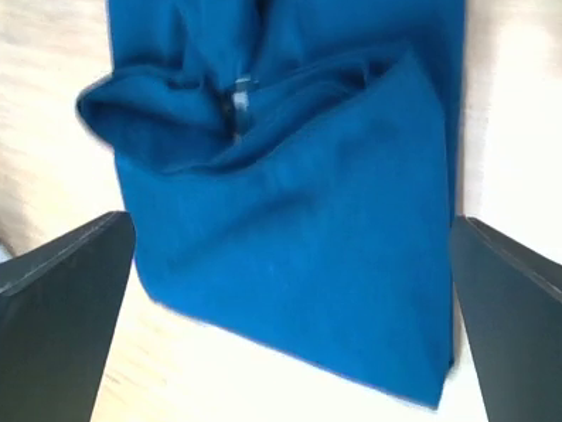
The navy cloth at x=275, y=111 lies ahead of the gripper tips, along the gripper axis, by 0.117m.
